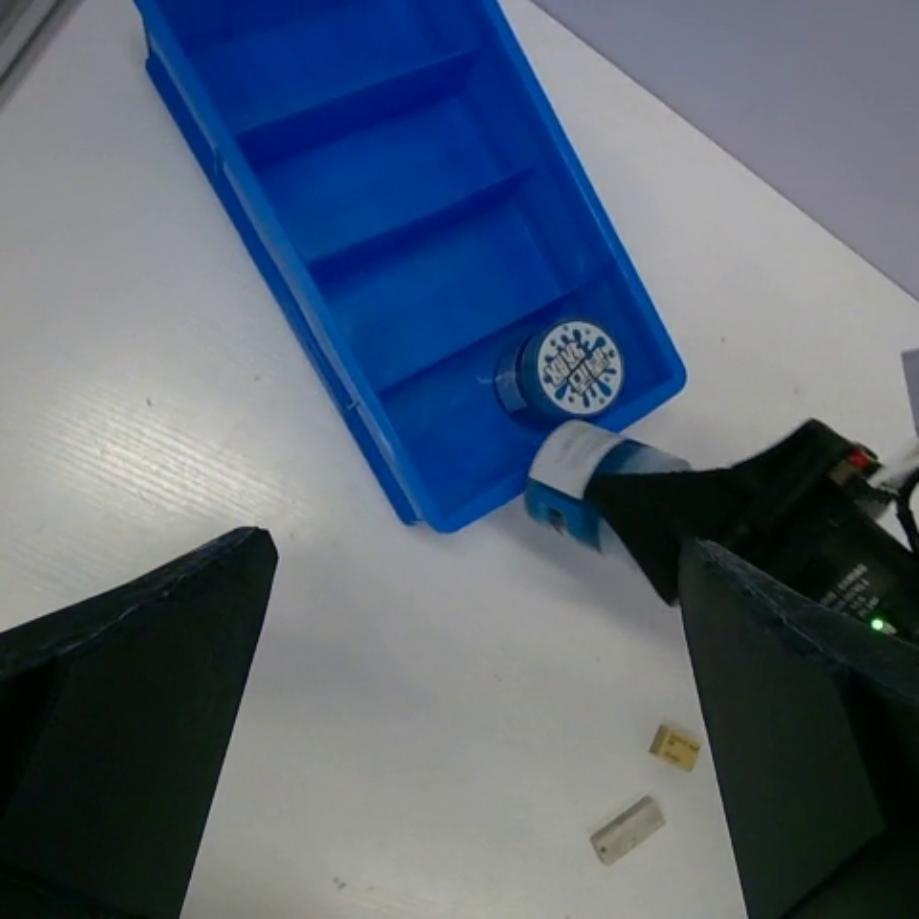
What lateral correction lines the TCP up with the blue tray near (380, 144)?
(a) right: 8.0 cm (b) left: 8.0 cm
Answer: b
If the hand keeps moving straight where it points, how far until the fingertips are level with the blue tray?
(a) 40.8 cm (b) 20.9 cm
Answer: a
